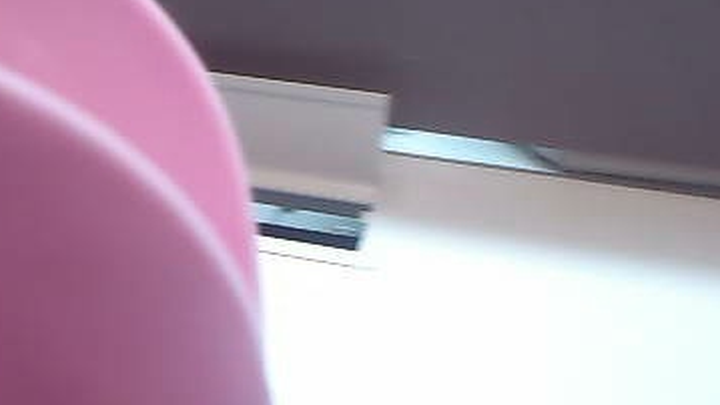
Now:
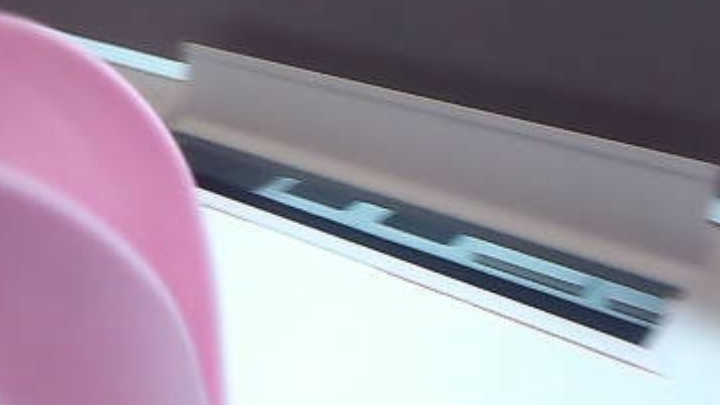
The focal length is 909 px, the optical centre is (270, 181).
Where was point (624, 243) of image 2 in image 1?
[313, 174]
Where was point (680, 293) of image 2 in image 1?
[370, 207]
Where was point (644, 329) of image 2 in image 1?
[355, 238]
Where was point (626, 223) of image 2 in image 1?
[313, 156]
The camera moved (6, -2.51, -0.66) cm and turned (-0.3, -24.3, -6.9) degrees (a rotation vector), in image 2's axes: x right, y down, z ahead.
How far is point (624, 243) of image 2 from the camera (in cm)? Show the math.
Same point in image 1: (313, 174)
Lens distortion: small
Corrected for the turn = (313, 174) rotated by (0.3, 24.3, 6.9) degrees = (733, 199)
Parallax in x = 733 − 624 = 109 px
Pixels from centre = 733 − 270 = 463 px
Depth = (focal length × move right − pixels from centre × move ahead) ÷ parallax = (909 × 6 − 463 × (-0.66)) ÷ 109 = (5454 − (-305.58)) ÷ 109 = 5759.58 ÷ 109 = 52.8 cm
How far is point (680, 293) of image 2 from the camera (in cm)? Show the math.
Same point in image 1: (370, 207)
Lens distortion: small
Corrected for the turn = (370, 207) rotated by (0.3, 24.3, 6.9) degrees = (801, 245)
Parallax in x = 801 − 680 = 121 px
Pixels from centre = 801 − 270 = 531 px
Depth = (focal length × move right − pixels from centre × move ahead) ÷ parallax = (909 × 6 − 531 × (-0.66)) ÷ 121 = (5454 − (-350.46)) ÷ 121 = 5804.46 ÷ 121 = 48.0 cm
